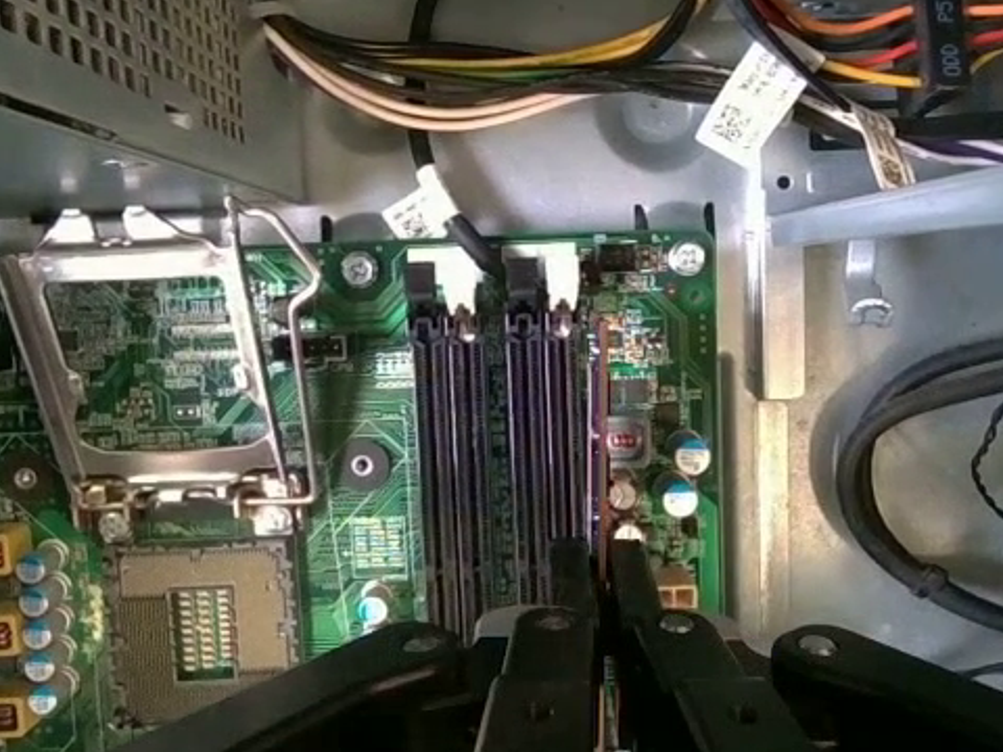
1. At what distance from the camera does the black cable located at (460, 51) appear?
177 millimeters
